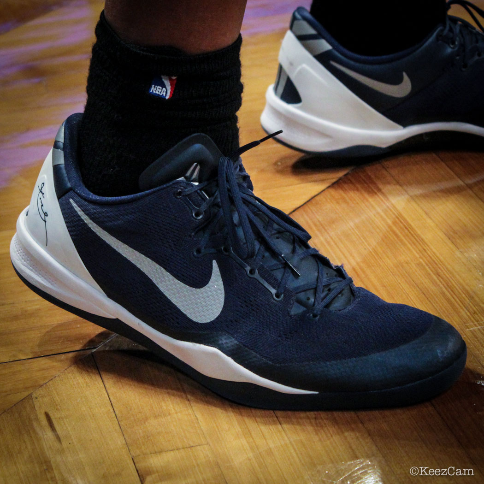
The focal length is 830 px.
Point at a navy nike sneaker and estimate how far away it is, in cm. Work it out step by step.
Location: (223, 287)
Endpoints: (34, 199), (447, 385)
Span in the image = sqrt((447 - 34)^2 + (385 - 199)^2) = 453 px
Physical span: about 30.0 cm
Distance = focal length * physical span / span in the image = 830 * 30.0 / 453 = 55.0 cm
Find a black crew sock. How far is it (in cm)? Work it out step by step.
Location: (151, 107)
Endpoints: (80, 147), (239, 59)
Span in the image = sqrt((239 - 80)^2 + (147 - 59)^2) = 182 px
Physical span: about 11.5 cm
Distance = focal length * physical span / span in the image = 830 * 11.5 / 182 = 52.4 cm
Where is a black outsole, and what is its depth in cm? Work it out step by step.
Location: (273, 396)
Endpoints: (22, 281), (445, 389)
Span in the image = sqrt((445 - 22)^2 + (389 - 281)^2) = 437 px
Physical span: about 29.1 cm
Distance = focal length * physical span / span in the image = 830 * 29.1 / 437 = 55.3 cm
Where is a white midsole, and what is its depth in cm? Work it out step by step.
Location: (107, 307)
Endpoints: (10, 249), (315, 391)
Span in the image = sqrt((315 - 10)^2 + (391 - 249)^2) = 336 px
Physical span: about 23.2 cm
Distance = focal length * physical span / span in the image = 830 * 23.2 / 336 = 57.3 cm
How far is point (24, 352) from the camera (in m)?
0.597
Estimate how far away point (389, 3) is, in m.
0.757
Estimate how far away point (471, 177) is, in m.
0.789
